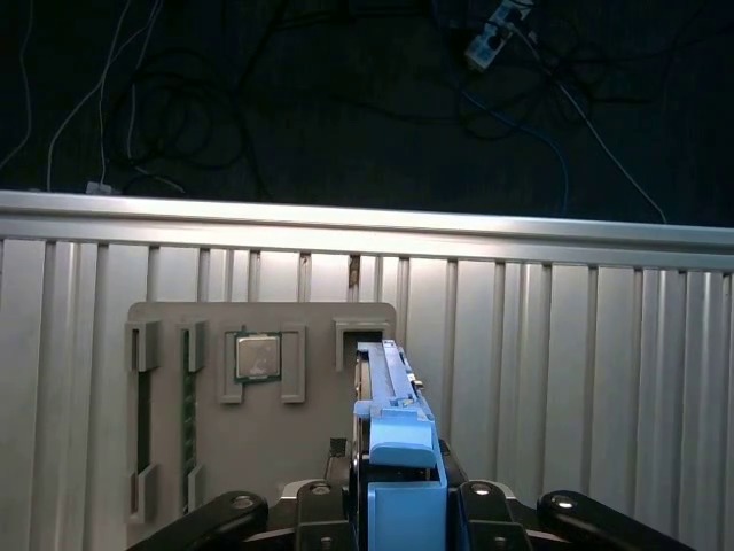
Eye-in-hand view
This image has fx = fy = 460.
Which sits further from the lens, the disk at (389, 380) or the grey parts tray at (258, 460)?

The grey parts tray.

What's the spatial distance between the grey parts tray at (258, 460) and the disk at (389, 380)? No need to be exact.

228 mm.

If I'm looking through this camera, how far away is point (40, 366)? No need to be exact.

352 mm.

